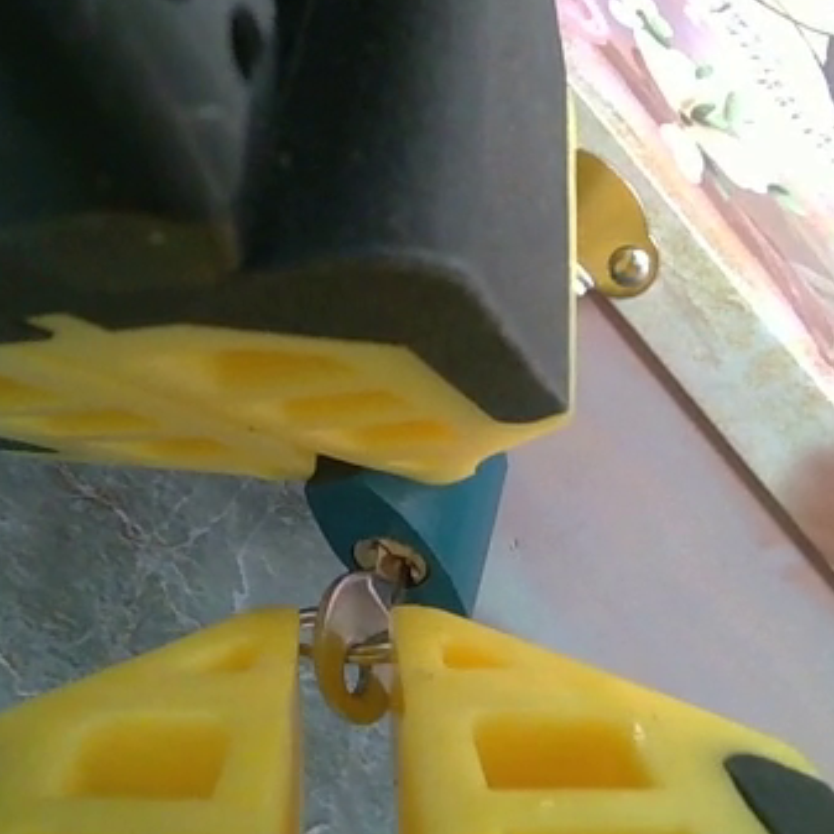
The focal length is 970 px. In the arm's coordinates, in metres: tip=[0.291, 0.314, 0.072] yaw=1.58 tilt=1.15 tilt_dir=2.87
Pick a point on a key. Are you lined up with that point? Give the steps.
Key: at (352, 649)
Going straight down, the gripper lands at: (353, 652)
Gap right in the picture ≈ -0.002 m
Gap up in the picture ≈ -0.001 m
Picture right, in the arm's axes = (cos(yaw), sin(yaw)) = (cos(1.58), sin(1.58)) = (-0.009, 1.000)
Picture up, in the arm's axes = (-sin(yaw), cos(yaw)) = (-1.000, -0.009)
Move = gap right * picture right + gap up * picture up = -0.002 * (-0.009, 1.000) + (-0.001) * (-1.000, -0.009) = (0.001, -0.002) m
New position = tip + move = (0.291, 0.314) + (0.001, -0.002) = (0.292, 0.312) m
Distance to move = sqrt(0.001^2 + (-0.002)^2) = 0.002 m
Lined up (within 0.02 m)? 0.002 < 0.02, so yes
